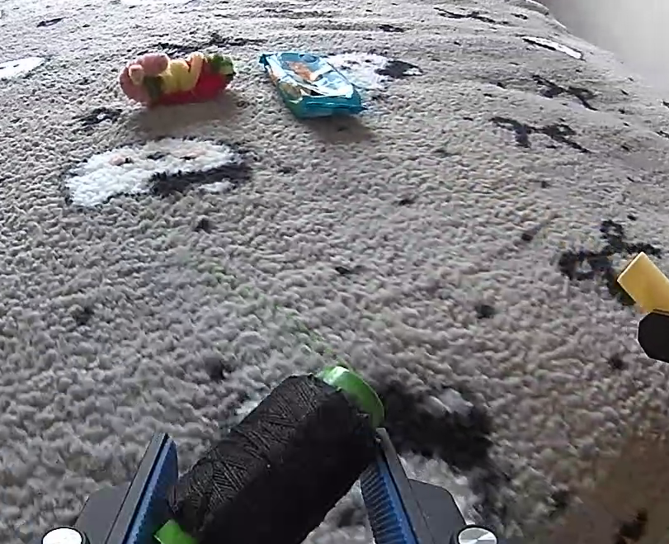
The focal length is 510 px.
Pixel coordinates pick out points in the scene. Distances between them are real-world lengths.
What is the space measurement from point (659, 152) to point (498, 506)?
0.387 meters

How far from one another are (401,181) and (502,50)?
33.7 cm

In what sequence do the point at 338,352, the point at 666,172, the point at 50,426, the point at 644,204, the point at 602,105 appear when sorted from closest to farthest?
1. the point at 50,426
2. the point at 338,352
3. the point at 644,204
4. the point at 666,172
5. the point at 602,105

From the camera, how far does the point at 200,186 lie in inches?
9.72

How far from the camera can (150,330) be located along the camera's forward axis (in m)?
0.176

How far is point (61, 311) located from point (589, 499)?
0.214m

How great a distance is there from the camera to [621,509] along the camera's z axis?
168 mm

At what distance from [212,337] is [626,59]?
1562mm

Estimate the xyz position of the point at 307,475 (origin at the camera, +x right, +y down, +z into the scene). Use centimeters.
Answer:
(-0.5, 4.0, 9.4)

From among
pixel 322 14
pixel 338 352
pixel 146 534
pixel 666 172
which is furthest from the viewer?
pixel 322 14

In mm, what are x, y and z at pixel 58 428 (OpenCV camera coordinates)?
(-87, 49, 138)

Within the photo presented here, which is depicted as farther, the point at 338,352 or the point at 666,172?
the point at 666,172

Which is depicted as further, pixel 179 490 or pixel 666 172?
pixel 666 172

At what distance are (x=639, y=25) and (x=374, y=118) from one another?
1.356 meters

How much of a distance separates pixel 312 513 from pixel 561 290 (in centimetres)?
17.2

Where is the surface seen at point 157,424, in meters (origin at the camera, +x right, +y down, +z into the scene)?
(-0.055, 0.047, 0.146)

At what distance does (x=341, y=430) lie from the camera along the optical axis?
0.330ft

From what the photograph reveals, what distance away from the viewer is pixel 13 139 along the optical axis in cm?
27.0

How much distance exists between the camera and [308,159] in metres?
0.277

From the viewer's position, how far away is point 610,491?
0.166 metres

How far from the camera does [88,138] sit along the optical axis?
0.275 m

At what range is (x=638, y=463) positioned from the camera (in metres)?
0.173

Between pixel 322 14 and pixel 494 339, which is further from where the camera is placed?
pixel 322 14
